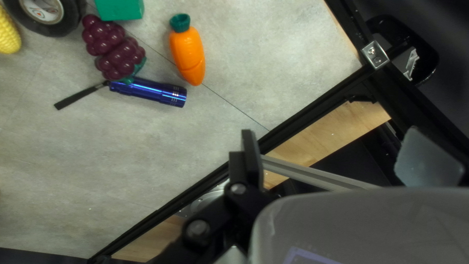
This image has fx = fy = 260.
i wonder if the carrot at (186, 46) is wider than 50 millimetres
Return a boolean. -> false
